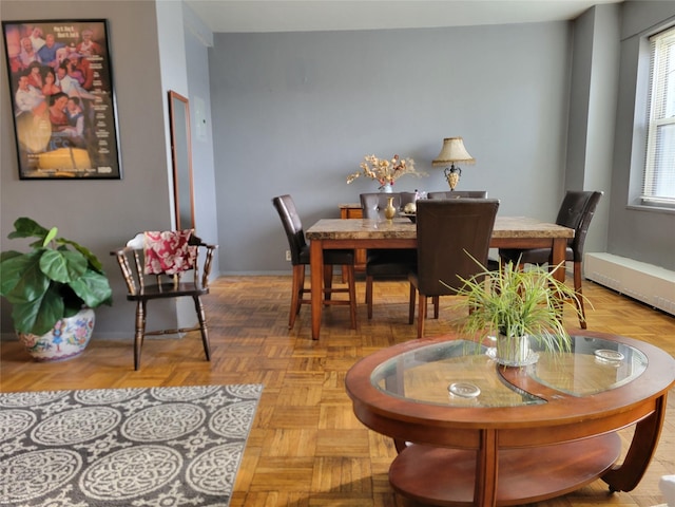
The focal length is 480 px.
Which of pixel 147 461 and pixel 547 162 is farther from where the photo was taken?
pixel 547 162

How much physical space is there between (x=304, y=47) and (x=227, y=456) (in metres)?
4.19

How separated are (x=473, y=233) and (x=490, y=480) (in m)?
1.67

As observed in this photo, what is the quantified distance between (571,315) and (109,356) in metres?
3.12

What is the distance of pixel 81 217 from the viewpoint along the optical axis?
303 cm

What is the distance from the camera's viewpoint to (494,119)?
490cm

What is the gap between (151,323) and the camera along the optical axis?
10.3 feet

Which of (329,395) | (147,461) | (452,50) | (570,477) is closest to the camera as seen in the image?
(570,477)

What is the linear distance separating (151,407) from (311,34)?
3.97 meters

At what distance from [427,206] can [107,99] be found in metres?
2.03

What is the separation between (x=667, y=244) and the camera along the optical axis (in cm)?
381

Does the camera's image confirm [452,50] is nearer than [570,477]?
No

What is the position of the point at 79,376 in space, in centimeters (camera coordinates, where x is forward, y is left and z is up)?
(255, 136, -65)

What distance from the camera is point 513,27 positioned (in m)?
4.74

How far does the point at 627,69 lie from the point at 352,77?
2.50 m

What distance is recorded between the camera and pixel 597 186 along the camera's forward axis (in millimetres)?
4586

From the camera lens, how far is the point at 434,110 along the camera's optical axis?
16.1ft

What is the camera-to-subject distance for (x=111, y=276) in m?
3.10

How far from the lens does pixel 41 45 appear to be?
2.86 metres

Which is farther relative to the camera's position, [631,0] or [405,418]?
[631,0]

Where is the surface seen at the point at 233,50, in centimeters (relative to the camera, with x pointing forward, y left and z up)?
(489, 105, 206)

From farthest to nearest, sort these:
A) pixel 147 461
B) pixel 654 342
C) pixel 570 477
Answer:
1. pixel 654 342
2. pixel 147 461
3. pixel 570 477

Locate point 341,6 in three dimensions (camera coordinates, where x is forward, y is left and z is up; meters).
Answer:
(4.19, -0.03, 2.14)
